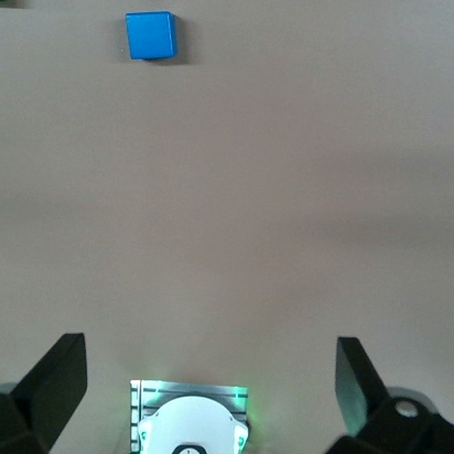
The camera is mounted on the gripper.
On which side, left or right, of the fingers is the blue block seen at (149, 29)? In the photo, the blue block seen at (149, 29) is found to the left of the gripper.
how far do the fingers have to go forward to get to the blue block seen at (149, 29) Looking down the gripper's axis, the fingertips are behind the blue block seen at (149, 29) by 13.4 inches.
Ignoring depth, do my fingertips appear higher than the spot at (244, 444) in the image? Yes.
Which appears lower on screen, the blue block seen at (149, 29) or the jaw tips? In the image, the jaw tips appear lower than the blue block seen at (149, 29).
